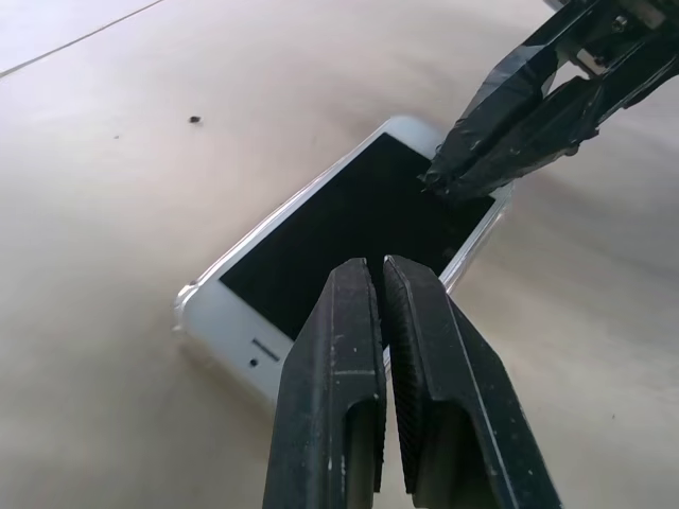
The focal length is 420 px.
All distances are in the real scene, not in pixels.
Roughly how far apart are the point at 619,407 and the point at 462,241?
2.56 inches

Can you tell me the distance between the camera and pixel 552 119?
0.12 m

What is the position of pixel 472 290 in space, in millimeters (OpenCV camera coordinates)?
(42, 11, 131)

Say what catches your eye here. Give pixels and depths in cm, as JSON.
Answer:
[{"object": "white smartphone", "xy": [350, 228], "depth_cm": 13.3}]

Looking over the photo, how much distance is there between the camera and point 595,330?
0.13 meters

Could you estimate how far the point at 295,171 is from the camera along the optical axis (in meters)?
0.15

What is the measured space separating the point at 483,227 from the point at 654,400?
7.1cm

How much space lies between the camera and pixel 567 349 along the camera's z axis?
126 mm

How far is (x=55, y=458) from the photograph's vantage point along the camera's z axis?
0.290ft

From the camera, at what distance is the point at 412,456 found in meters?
0.07

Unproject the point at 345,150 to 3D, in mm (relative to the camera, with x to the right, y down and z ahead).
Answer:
(2, -40, 157)

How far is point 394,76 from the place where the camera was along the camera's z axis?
7.54 inches

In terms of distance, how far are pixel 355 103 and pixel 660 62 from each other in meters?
0.10

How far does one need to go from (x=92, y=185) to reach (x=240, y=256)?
2.21 inches

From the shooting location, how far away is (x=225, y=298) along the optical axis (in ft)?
0.38
